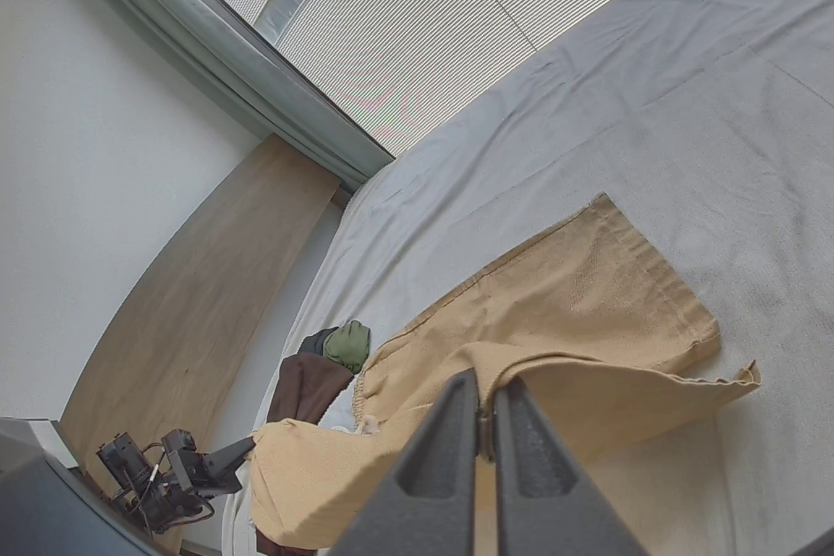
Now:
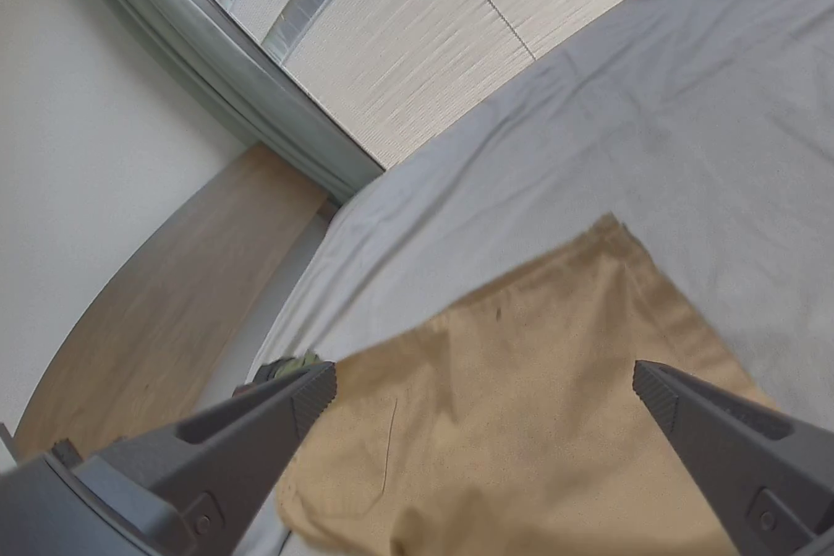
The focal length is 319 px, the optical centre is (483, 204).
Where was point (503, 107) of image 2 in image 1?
[508, 99]
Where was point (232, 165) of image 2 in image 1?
[249, 158]
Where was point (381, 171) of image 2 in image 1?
[390, 157]
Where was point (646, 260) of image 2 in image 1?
[628, 225]
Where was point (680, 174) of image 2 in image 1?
[655, 163]
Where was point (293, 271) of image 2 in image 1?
[314, 254]
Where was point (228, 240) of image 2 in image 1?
[252, 228]
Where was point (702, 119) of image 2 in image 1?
[674, 120]
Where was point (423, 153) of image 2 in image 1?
[434, 140]
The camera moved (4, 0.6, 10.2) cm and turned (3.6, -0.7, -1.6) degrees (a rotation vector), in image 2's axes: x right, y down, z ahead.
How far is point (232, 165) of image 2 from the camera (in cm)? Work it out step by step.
In image 1: (249, 158)
Lens distortion: too large to triangulate
Depth ~ 103.2 cm
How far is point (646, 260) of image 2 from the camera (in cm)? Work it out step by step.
In image 1: (628, 225)
Lens distortion: too large to triangulate
Depth ~ 22.6 cm
